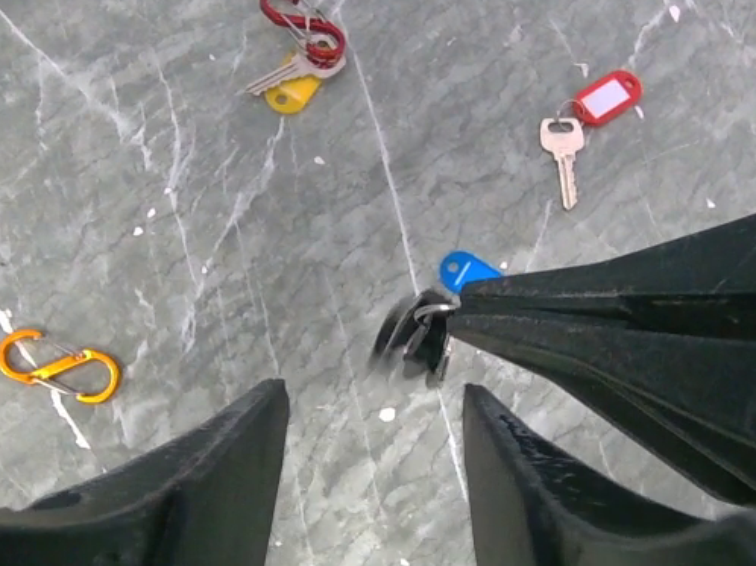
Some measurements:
<question>Which direction in the picture, right or left, would the red S-clip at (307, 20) travel if it were pushed directly toward the gripper?</question>
<answer>Right.</answer>
<question>To push the blue clip at (463, 267) toward the red S-clip, which side of the blue clip at (463, 267) does my hand go on, left or right, from the camera's view?</question>
<answer>Right.</answer>
<question>If the image is read out row by row starting from the top, is the orange clip at (82, 357) reached after the blue clip at (463, 267)?</question>
<answer>Yes.</answer>
<question>If a tool sits on the right side of the orange clip at (82, 357) in the camera's view and pushes it sideways, will the orange clip at (82, 357) move away from the gripper?</question>
<answer>Yes.</answer>
<question>Does nudging the blue clip at (463, 267) toward the right edge of the picture mean closing in on the orange clip at (82, 357) sideways?</question>
<answer>No.</answer>
